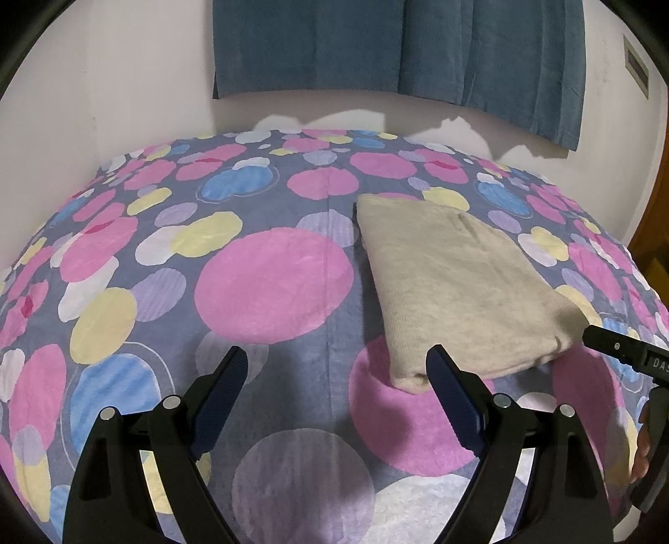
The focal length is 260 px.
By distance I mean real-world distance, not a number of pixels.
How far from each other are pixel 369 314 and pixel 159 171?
0.566 meters

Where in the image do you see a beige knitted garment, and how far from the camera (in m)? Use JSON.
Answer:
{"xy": [456, 280], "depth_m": 0.190}

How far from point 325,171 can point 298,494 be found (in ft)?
1.492

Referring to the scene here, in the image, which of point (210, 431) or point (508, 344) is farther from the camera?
point (508, 344)

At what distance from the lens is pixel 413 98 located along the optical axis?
61.0 cm

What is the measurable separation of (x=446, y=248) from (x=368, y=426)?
0.593ft

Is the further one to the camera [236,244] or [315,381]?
[236,244]

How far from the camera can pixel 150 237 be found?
277mm

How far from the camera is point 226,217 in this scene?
31.1 cm

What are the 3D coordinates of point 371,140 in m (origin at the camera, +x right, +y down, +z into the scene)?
(0.091, -0.364, 0.600)

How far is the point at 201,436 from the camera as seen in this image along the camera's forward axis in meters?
0.062

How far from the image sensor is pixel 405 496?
0.334ft

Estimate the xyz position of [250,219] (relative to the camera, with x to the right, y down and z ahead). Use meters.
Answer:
(-0.109, -0.077, 0.308)

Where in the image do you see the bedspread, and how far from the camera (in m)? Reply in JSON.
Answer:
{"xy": [268, 289], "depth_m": 0.216}

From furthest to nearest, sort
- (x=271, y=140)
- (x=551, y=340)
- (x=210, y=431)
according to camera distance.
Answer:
(x=271, y=140) → (x=551, y=340) → (x=210, y=431)

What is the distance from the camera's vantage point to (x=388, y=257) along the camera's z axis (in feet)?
0.685

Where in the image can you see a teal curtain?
[397,45]

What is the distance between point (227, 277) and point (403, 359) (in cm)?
17.2

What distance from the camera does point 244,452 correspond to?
0.118 m

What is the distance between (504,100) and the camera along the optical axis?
0.514 metres
